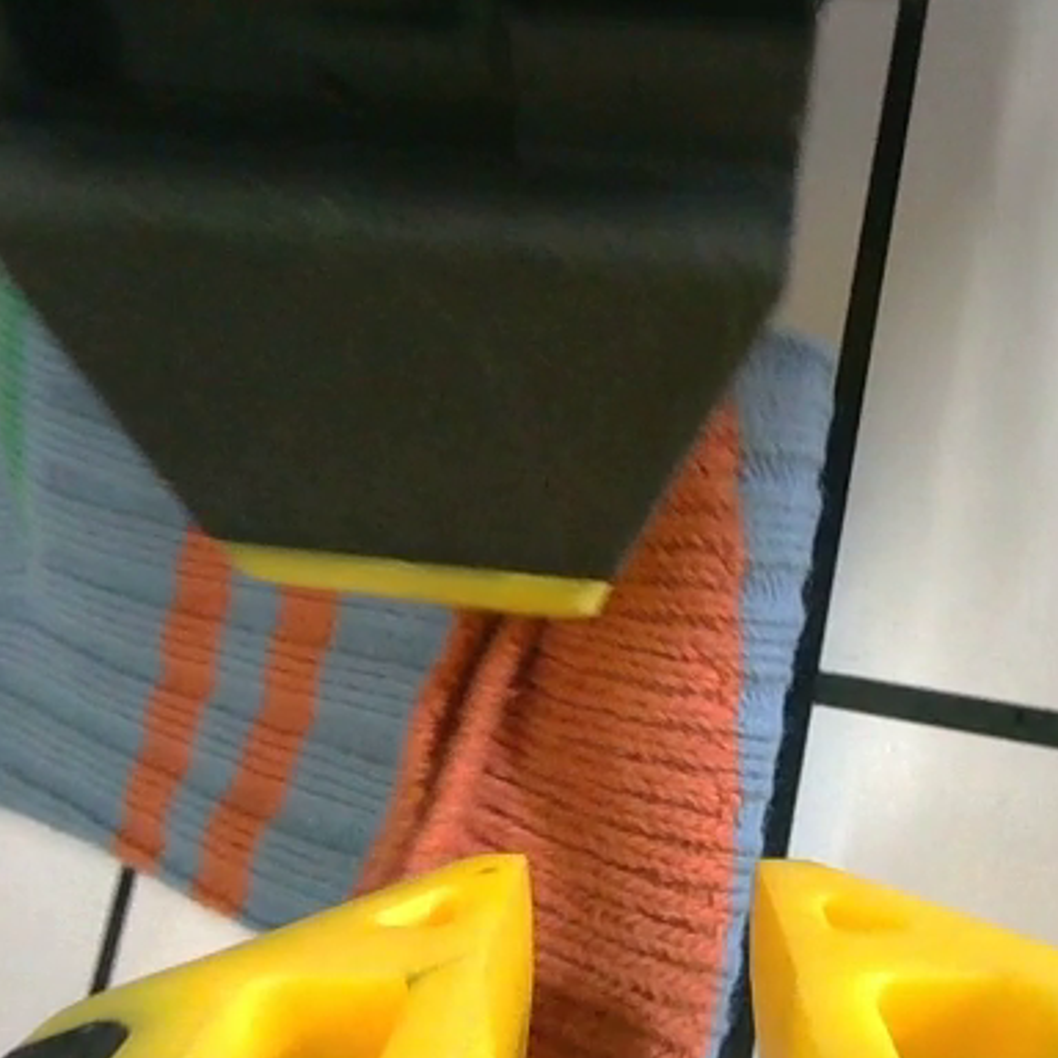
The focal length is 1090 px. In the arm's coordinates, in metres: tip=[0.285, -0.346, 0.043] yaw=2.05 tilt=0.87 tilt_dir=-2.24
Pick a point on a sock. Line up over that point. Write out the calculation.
Sock: at (50, 648)
Going straight down, the gripper lands at: (687, 908)
Gap right in the image ≈ -0.111 m
Gap up in the image ≈ 0.035 m
Image right, in the arm's axes = (cos(yaw), sin(yaw)) = (cos(2.05), sin(2.05)) = (-0.461, 0.887)
Image up, in the arm's axes = (-sin(yaw), cos(yaw)) = (-0.887, -0.461)
Move = gap right × image right + gap up × image up = -0.111 × (-0.461, 0.887) + 0.035 × (-0.887, -0.461) = (0.020, -0.115) m
Target = tip + move = (0.285, -0.346) + (0.020, -0.115) = (0.305, -0.461) m
Distance to move = √(0.020² + (-0.115)²) = 0.117 m
Already lined up (within 0.02 m)? 0.117 ≥ 0.02, so no
